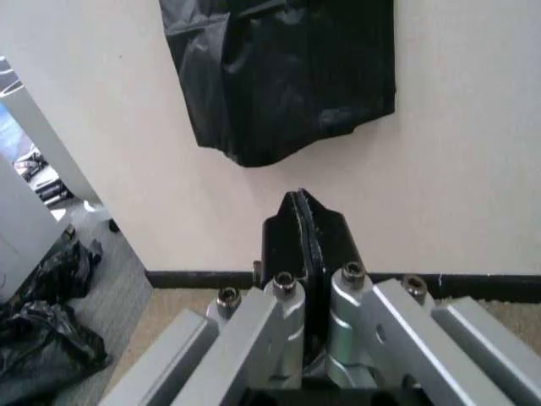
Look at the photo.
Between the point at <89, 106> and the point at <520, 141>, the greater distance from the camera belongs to the point at <89, 106>.
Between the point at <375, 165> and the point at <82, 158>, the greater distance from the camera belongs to the point at <82, 158>.
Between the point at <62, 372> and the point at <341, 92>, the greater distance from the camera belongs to the point at <62, 372>.
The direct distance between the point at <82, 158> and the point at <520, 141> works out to 84.0 cm.
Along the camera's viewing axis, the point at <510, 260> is 47.1 cm out.
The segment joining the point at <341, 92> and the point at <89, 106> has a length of 50.8 cm.
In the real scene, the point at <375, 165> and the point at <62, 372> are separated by 85.4 cm, point to point.
